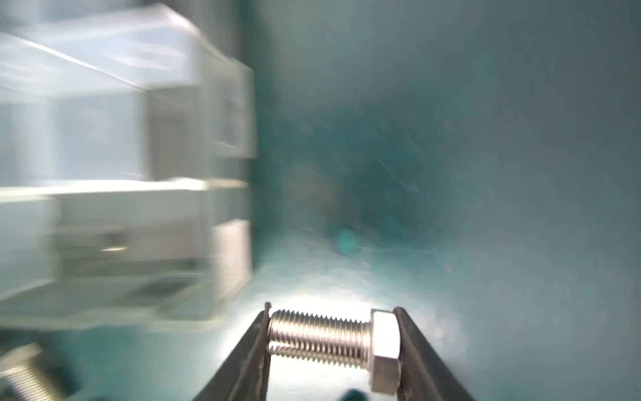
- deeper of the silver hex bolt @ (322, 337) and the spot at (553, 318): The spot at (553, 318)
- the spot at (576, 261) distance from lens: 136 millimetres
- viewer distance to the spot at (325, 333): 75 millimetres
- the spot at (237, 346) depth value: 67 millimetres
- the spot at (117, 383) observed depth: 171 millimetres
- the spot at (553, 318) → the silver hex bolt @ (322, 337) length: 156 millimetres
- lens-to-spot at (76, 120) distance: 154 millimetres
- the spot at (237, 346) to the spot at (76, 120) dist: 193 millimetres
